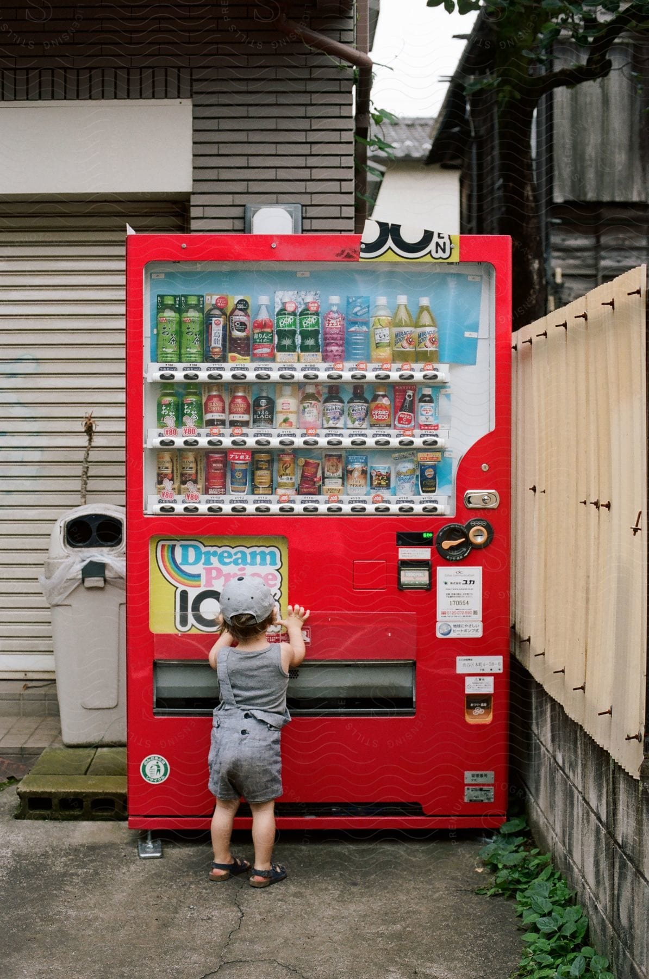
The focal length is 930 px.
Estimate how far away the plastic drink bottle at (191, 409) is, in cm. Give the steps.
Edge pixels: (191, 383), (191, 428)
Real size ≈ 19.3 cm
Size in pixels = 428 − 383 = 45 px
Depth = focal length × real size ÷ size in pixels = 930 × 19.3 ÷ 45 = 398.9 cm
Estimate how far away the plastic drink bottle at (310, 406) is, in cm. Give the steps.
Edge pixels: (309, 383), (309, 429)
Real size ≈ 20.5 cm
Size in pixels = 429 − 383 = 46 px
Depth = focal length × real size ÷ size in pixels = 930 × 20.5 ÷ 46 = 414.5 cm
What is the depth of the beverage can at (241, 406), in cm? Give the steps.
Edge pixels: (239, 385), (239, 427)
Real size ≈ 18.7 cm
Size in pixels = 427 − 385 = 42 px
Depth = focal length × real size ÷ size in pixels = 930 × 18.7 ÷ 42 = 414.1 cm
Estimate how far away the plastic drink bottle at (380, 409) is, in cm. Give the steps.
Edge pixels: (379, 385), (379, 428)
Real size ≈ 18.8 cm
Size in pixels = 428 − 385 = 43 px
Depth = focal length × real size ÷ size in pixels = 930 × 18.8 ÷ 43 = 406.6 cm
